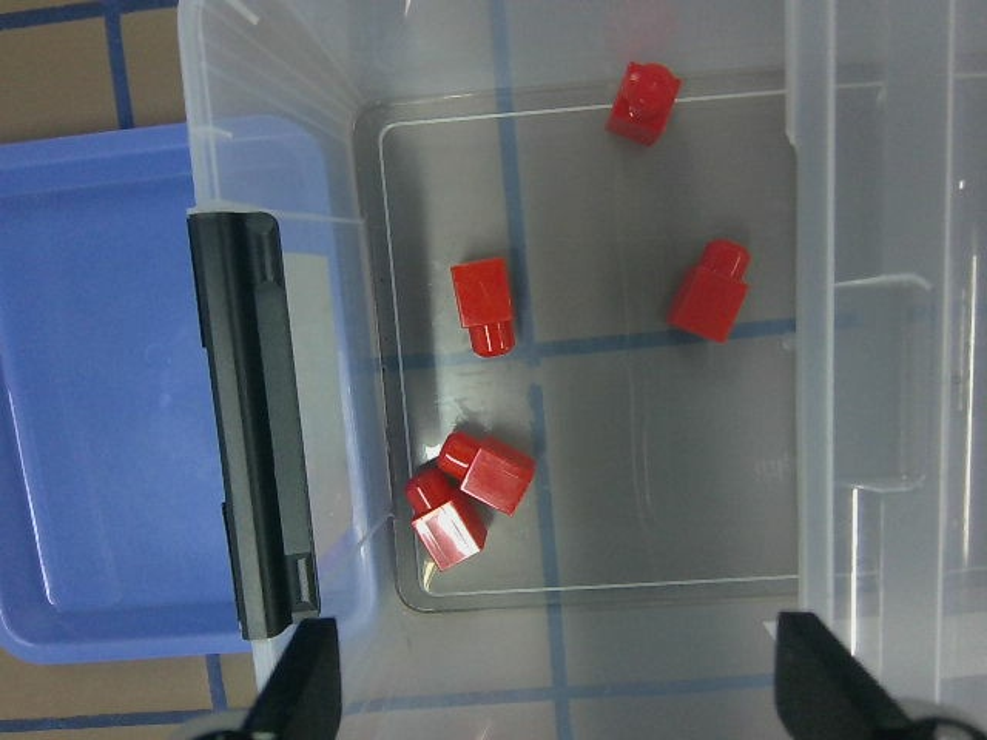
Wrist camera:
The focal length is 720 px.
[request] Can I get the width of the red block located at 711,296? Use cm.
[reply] around 3.3 centimeters
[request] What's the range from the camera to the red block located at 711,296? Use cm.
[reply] around 40.2 centimeters
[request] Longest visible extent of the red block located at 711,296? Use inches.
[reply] around 2.2 inches
